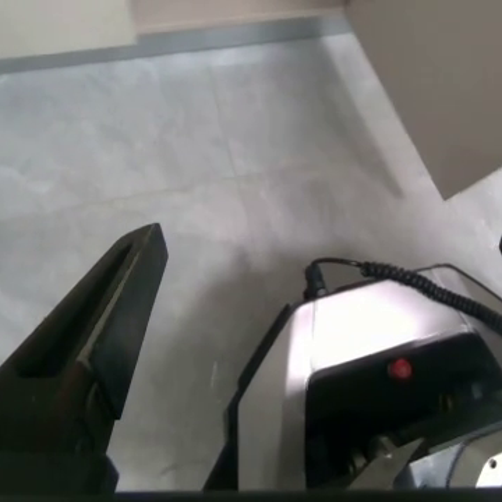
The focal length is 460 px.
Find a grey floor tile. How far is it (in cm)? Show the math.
Location: (4, 147)
Endpoints: (38, 72), (63, 206)
Size in pixels = √((63 − 38)² + (206 − 72)²) = 136 px
Physical size ≈ 26.1 cm
Distance = focal length × physical size / size in pixels = 460 × 26.1 / 136 = 88.3 cm
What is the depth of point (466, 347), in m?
0.642
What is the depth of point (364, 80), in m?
0.990
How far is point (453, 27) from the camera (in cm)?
63.2
